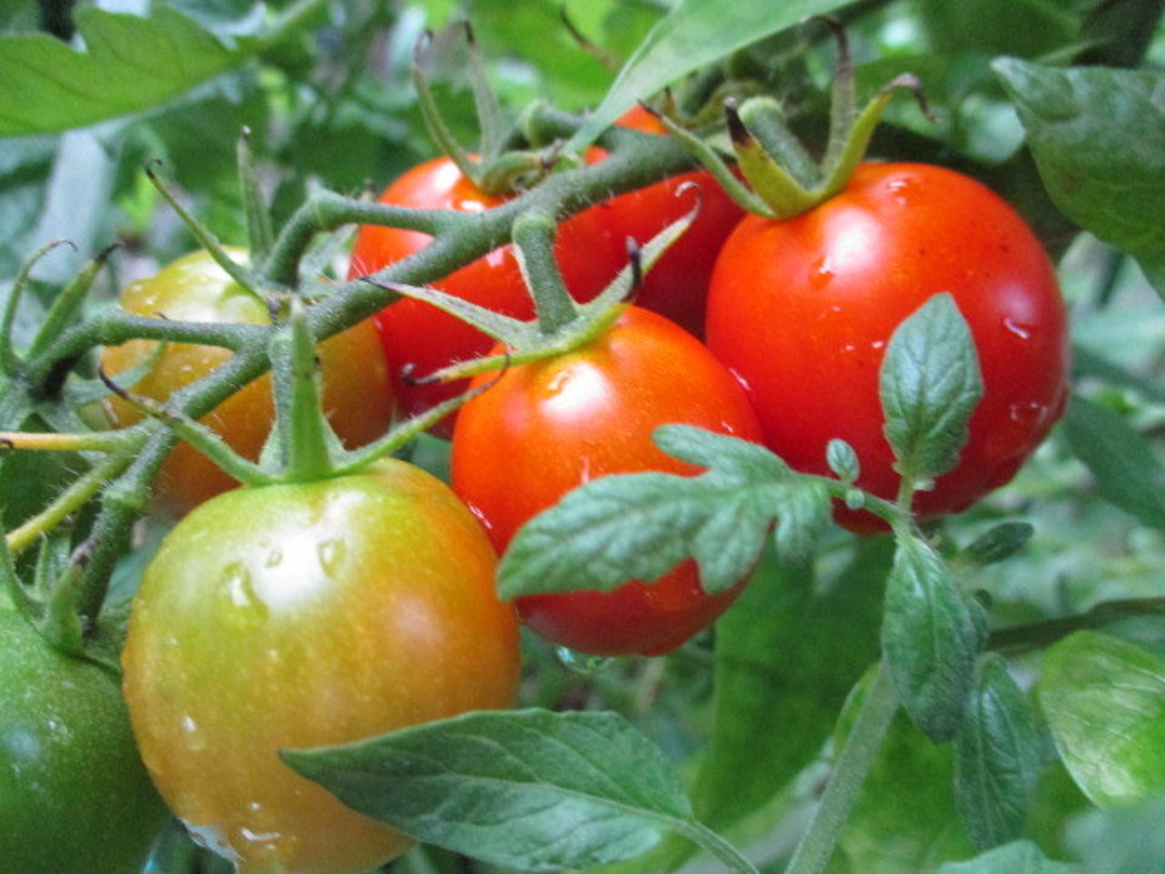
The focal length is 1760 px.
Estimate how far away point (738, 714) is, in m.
0.20
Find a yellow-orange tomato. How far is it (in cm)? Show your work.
Location: (252, 401)
Endpoints: (106, 350), (390, 408)
Apparent size = sqrt((390 - 106)**2 + (408 - 350)**2) = 290 px
Physical size ~ 2.8 cm
Distance from the camera = focal length * physical size / apparent size = 1760 * 2.8 / 290 = 17.0 cm
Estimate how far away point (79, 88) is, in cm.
19.5
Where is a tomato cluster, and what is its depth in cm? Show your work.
Location: (517, 445)
Endpoints: (0, 794), (1013, 212)
Apparent size = sqrt((1013 - 0)**2 + (794 - 212)**2) = 1168 px
Physical size ~ 10.2 cm
Distance from the camera = focal length * physical size / apparent size = 1760 * 10.2 / 1168 = 15.4 cm
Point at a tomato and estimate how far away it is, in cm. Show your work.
Location: (858, 303)
Endpoints: (712, 288), (1065, 354)
Apparent size = sqrt((1065 - 712)**2 + (354 - 288)**2) = 359 px
Physical size ~ 3.3 cm
Distance from the camera = focal length * physical size / apparent size = 1760 * 3.3 / 359 = 16.2 cm
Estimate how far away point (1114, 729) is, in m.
0.15
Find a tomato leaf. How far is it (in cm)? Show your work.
Location: (670, 519)
Endpoints: (503, 559), (823, 487)
Apparent size = sqrt((823 - 503)**2 + (559 - 487)**2) = 328 px
Physical size ~ 2.5 cm
Distance from the camera = focal length * physical size / apparent size = 1760 * 2.5 / 328 = 13.4 cm
